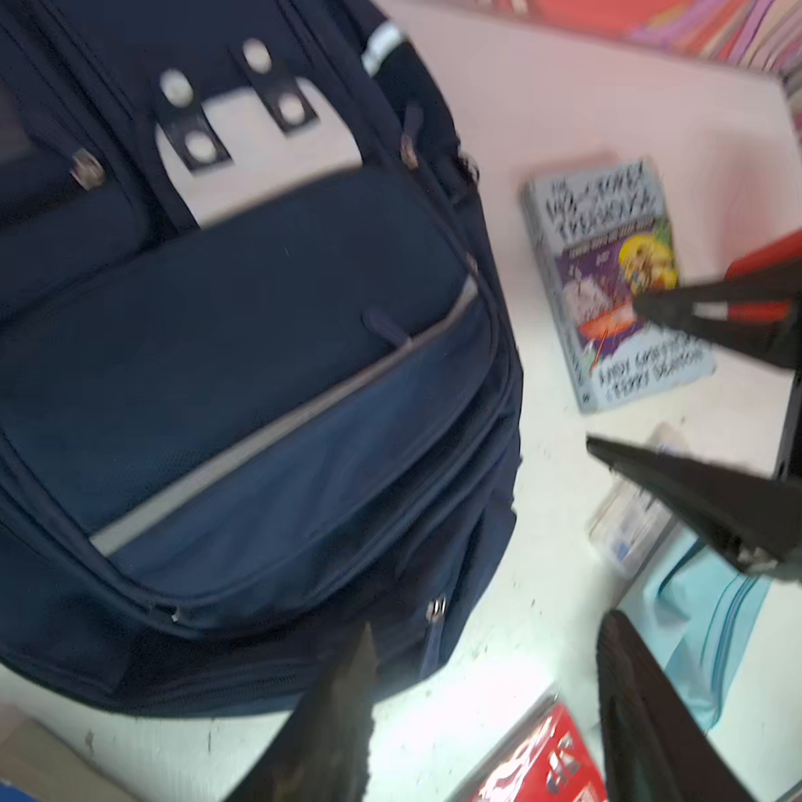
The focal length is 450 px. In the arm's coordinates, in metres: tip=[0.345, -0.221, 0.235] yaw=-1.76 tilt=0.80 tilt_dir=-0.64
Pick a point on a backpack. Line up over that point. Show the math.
Backpack: at (174, 363)
Spot straight below the gripper: (337, 559)
Offset right in the picture ≈ -0.092 m
Offset up in the picture ≈ 0.096 m
Picture right, in the arm's axes = (cos(yaw), sin(yaw)) = (cos(-1.76), sin(-1.76)) = (-0.188, -0.982)
Picture up, in the arm's axes = (-sin(yaw), cos(yaw)) = (0.982, -0.188)
Move = offset right × picture right + offset up × picture up = -0.092 × (-0.188, -0.982) + 0.096 × (0.982, -0.188) = (0.112, 0.072) m
Target = tip + move = (0.345, -0.221) + (0.112, 0.072) = (0.457, -0.149) m
Distance to move = √(0.112² + 0.072²) = 0.133 m
Already lined up (within 0.02 m)? 0.133 ≥ 0.02, so no
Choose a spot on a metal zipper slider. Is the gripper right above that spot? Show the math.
Metal zipper slider: at (89, 174)
Spot straight below the gripper: (337, 559)
Offset right in the picture ≈ -0.142 m
Offset up in the picture ≈ 0.189 m
Picture right, in the arm's axes = (cos(yaw), sin(yaw)) = (cos(-1.76), sin(-1.76)) = (-0.188, -0.982)
Picture up, in the arm's axes = (-sin(yaw), cos(yaw)) = (0.982, -0.188)
Move = offset right × picture right + offset up × picture up = -0.142 × (-0.188, -0.982) + 0.189 × (0.982, -0.188) = (0.212, 0.104) m
Target = tip + move = (0.345, -0.221) + (0.212, 0.104) = (0.557, -0.117) m
Distance to move = √(0.212² + 0.104²) = 0.236 m
Lined up (within 0.02 m)? 0.236 ≥ 0.02, so no
